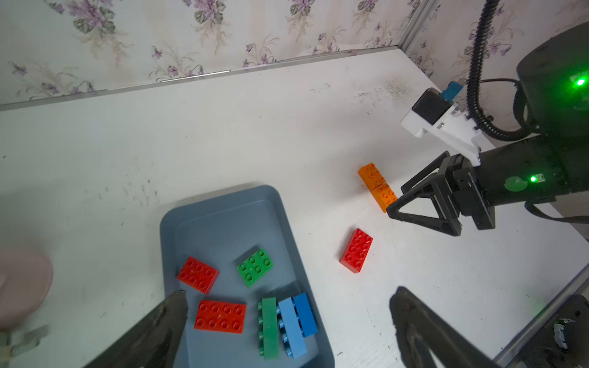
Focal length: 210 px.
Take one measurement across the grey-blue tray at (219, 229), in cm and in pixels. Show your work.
Actual size: about 19.3 cm
Opposite edges: (165, 293), (306, 275)
Size in pixels = sqrt((306 - 165)^2 + (293 - 275)^2) = 142 px
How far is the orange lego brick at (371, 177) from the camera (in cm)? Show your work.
Actual size: about 4.7 cm
Opposite edges: (364, 166), (377, 186)
Size in pixels = sqrt((377 - 364)^2 + (186 - 166)^2) = 24 px
Depth = focal length * actual size / size in pixels = 210 * 4.7 / 24 = 41.1 cm
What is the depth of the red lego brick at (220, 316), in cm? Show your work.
Actual size: about 6.2 cm
Opposite edges: (197, 314), (244, 319)
Size in pixels = sqrt((244 - 197)^2 + (319 - 314)^2) = 47 px
Depth = focal length * actual size / size in pixels = 210 * 6.2 / 47 = 27.7 cm
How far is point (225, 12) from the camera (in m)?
0.467
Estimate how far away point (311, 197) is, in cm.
40.5
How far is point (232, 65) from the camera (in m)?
0.559
